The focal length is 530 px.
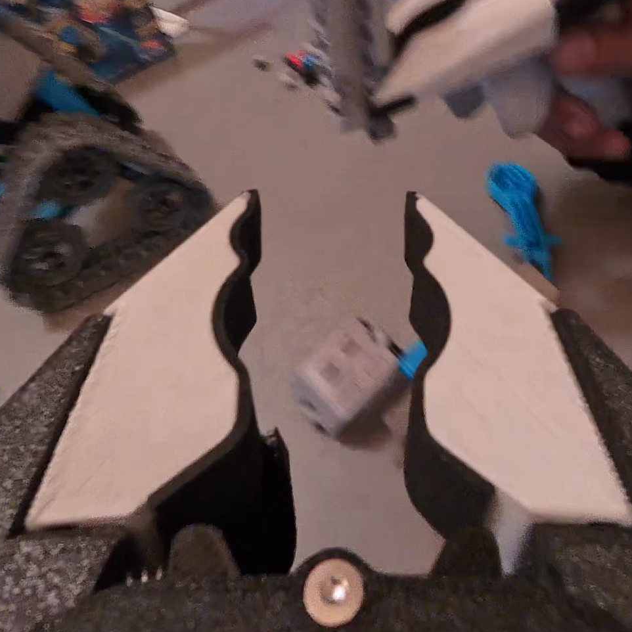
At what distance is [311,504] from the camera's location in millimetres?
206

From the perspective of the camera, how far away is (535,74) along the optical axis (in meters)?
0.18

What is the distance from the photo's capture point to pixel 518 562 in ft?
0.23

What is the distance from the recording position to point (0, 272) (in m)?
0.25

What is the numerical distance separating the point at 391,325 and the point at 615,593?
197 mm

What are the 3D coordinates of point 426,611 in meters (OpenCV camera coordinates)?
(0.011, 0.027, 0.054)

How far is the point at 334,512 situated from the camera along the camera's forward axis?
204 millimetres

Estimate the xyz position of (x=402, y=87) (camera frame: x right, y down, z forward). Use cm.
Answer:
(2.9, -7.5, 16.3)

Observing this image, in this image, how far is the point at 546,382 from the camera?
8.0 centimetres

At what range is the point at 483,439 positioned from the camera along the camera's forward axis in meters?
0.07

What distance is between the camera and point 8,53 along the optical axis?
23.4cm

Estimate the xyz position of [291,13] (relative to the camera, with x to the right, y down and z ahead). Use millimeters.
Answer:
(-23, -314, 511)

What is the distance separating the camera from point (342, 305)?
0.26 m
